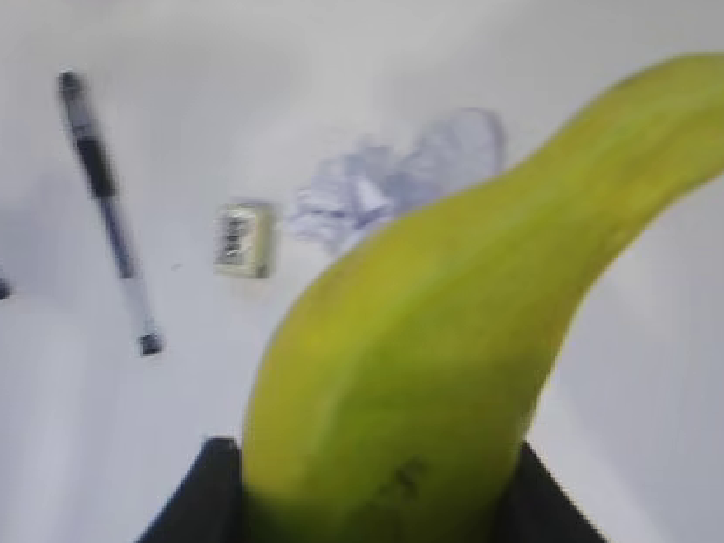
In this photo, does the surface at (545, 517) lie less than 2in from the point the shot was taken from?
no
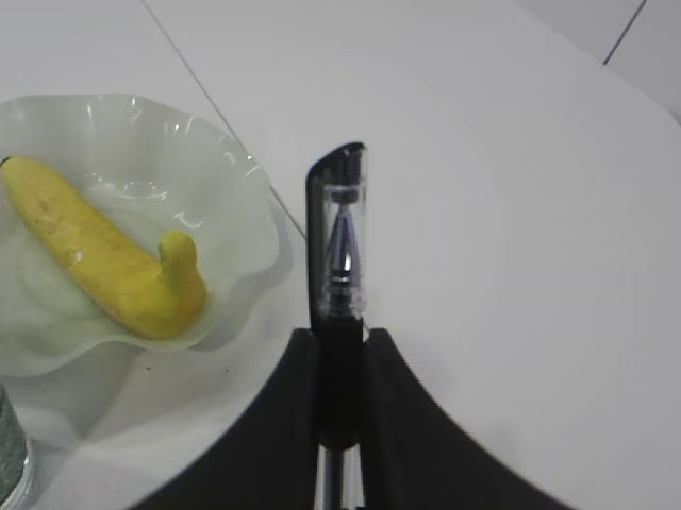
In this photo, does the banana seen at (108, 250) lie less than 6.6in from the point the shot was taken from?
no
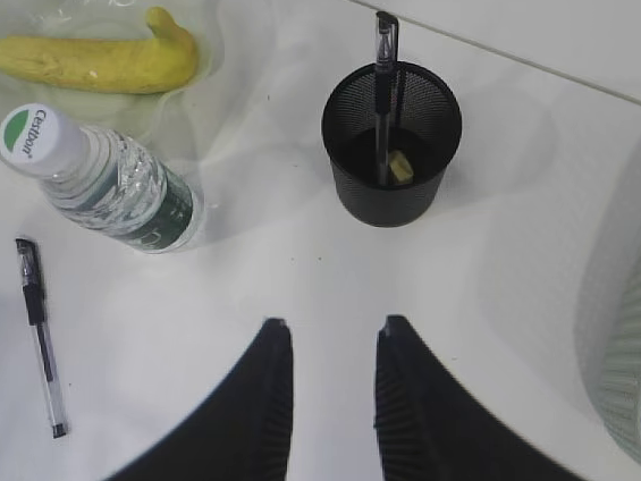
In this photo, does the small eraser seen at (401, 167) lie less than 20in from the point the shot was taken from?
yes
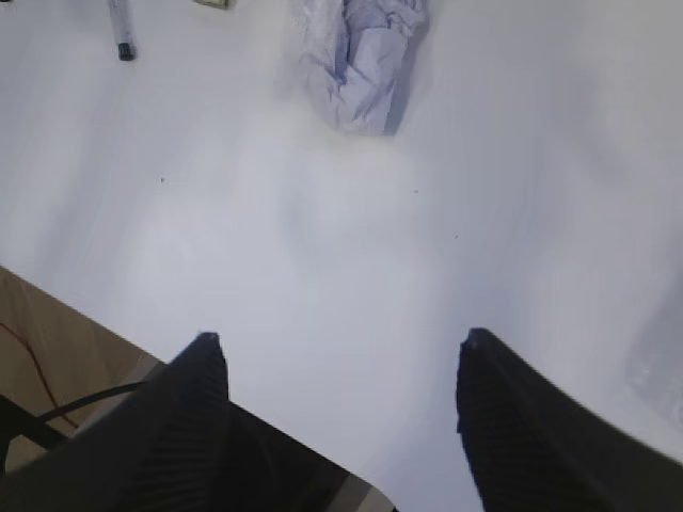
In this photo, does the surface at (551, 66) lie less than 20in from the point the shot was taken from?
yes
